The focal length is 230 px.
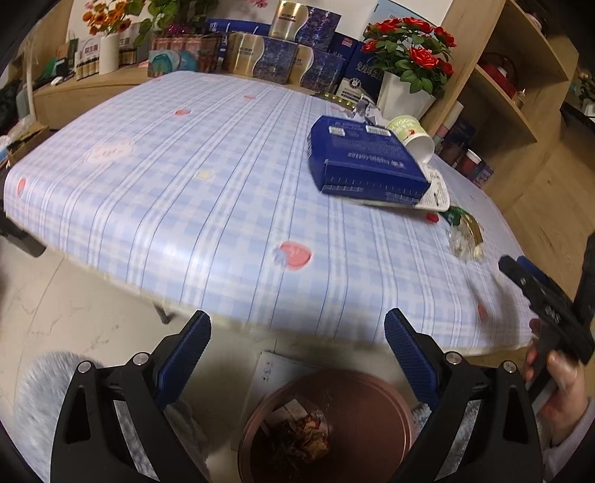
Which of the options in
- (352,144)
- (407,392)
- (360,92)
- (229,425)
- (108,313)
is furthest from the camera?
(360,92)

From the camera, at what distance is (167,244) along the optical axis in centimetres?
15.0

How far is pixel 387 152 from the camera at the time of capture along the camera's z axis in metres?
0.242

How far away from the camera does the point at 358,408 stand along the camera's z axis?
33.4 cm

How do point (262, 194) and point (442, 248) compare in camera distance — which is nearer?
point (262, 194)

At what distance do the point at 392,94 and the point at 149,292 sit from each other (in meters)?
0.721

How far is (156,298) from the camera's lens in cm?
14.7

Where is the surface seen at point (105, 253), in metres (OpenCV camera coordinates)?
(-0.154, 0.005, 0.138)

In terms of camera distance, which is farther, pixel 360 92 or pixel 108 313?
pixel 360 92

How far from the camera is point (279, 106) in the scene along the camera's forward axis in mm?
388

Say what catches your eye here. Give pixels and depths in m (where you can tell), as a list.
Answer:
- round reddish-brown plastic trash bin [371, 389]: 0.285 m
- flat white panel [273, 372]: 0.500 m
- fluffy grey rug [41, 389]

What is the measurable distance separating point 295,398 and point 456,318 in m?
0.383

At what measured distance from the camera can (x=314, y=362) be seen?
1.968 ft

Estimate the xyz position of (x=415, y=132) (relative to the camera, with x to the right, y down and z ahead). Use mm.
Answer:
(183, -176, 283)

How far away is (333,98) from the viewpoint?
698 mm

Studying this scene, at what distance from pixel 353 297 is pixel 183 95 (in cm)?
44.5

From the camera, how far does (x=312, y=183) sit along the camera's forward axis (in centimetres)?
24.7

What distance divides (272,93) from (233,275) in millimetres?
472
